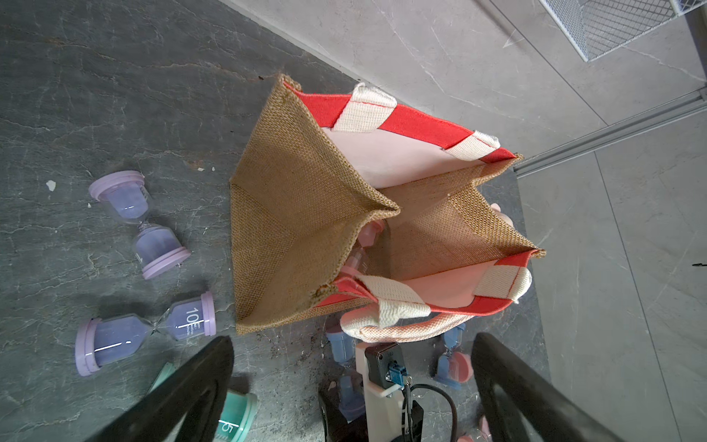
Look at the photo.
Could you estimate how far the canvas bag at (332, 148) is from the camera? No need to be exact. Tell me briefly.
The camera is separated from the canvas bag at (332, 148) by 0.16m.
